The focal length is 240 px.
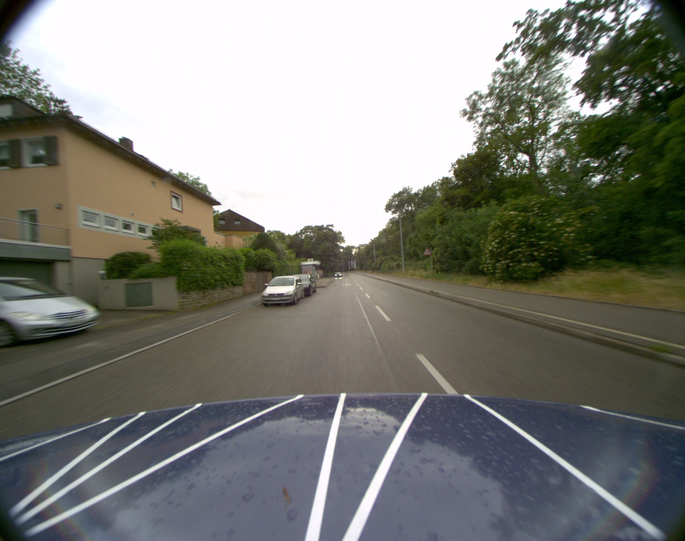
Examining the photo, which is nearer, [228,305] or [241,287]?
[228,305]

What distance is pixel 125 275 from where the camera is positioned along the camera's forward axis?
433 inches

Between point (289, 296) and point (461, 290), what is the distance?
9871mm

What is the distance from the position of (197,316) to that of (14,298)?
4.55 m

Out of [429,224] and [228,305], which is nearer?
[228,305]

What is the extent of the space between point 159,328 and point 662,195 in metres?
20.6

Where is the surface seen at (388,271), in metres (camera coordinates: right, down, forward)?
(8.69, -0.29, 46.31)

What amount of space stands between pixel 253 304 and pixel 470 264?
1571cm

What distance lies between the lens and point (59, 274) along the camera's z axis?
10.5m

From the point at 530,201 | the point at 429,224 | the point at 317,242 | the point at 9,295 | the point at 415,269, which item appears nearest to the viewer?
the point at 9,295

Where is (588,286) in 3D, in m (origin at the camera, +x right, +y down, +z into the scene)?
(8.82, 0.47, 8.65)

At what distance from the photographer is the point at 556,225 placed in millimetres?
11944

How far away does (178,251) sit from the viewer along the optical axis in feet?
35.6

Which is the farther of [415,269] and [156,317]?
[415,269]

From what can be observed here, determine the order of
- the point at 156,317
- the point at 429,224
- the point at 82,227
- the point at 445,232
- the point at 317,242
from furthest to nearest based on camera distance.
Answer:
the point at 317,242
the point at 429,224
the point at 445,232
the point at 82,227
the point at 156,317

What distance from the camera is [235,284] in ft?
51.5

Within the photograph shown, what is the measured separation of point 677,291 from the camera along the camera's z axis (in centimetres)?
598

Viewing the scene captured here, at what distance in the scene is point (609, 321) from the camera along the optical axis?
19.3ft

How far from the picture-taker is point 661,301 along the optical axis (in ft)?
20.7

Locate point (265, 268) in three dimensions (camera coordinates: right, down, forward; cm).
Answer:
(-732, -47, 2237)

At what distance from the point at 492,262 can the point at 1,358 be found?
19.0m

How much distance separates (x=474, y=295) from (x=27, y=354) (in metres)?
15.0

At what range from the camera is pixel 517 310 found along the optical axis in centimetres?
779
